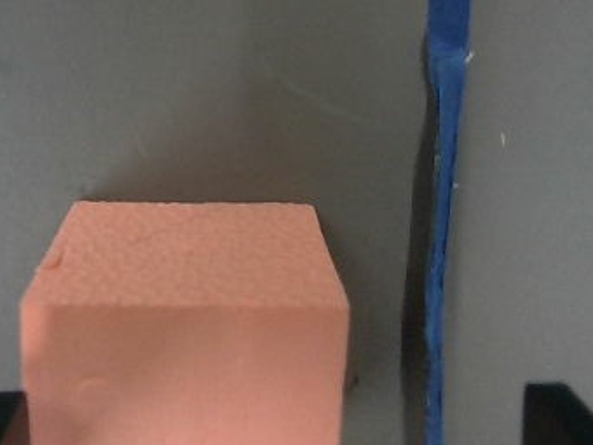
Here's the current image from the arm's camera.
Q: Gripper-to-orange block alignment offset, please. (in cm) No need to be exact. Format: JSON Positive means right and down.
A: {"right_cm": -2, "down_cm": -2}
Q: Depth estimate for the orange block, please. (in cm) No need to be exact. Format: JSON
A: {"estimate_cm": 14}
